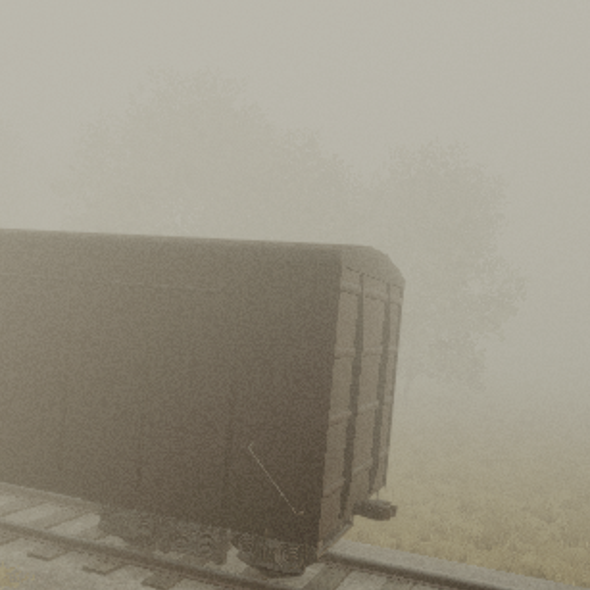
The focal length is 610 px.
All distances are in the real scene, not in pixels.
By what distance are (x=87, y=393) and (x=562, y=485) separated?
14.8 meters

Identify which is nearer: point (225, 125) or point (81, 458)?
point (81, 458)

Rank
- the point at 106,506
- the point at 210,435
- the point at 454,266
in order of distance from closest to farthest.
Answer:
the point at 210,435, the point at 106,506, the point at 454,266

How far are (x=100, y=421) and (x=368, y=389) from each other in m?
3.85

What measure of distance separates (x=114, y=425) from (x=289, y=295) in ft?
10.4

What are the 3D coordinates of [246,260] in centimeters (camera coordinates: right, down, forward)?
(-58, -41, 805)

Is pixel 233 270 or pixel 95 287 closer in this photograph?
pixel 233 270

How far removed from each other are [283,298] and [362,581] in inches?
185

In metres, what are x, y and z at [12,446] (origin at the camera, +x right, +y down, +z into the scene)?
(-4.13, 2.29, 9.36)

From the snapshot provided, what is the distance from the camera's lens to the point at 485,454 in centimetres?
2124

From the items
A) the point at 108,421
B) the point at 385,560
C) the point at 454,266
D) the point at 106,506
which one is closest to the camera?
the point at 108,421

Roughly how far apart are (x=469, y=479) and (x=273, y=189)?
61.8 ft

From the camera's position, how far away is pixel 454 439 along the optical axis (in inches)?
946

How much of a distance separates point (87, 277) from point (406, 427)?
18.6 metres

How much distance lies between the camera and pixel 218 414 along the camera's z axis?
805 centimetres

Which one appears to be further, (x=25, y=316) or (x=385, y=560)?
(x=385, y=560)

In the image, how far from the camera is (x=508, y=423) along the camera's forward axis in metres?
29.7

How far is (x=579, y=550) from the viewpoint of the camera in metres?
11.7

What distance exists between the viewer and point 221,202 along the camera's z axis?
32978mm

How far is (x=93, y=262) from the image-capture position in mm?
8988

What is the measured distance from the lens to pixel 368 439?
30.8 feet

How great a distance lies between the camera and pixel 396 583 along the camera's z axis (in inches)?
352
